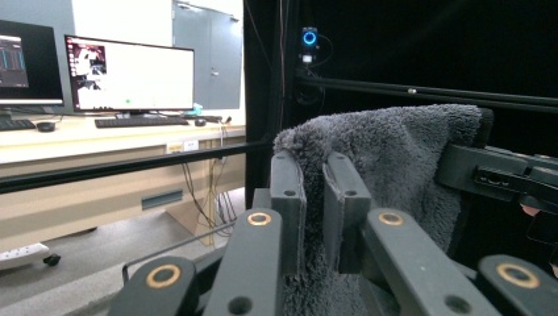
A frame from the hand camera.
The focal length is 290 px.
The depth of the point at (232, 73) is 4.78 m.
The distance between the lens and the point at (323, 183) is 0.10 m.
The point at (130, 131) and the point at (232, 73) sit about 3.66 m from each other.
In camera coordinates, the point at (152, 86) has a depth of 1.60 m.
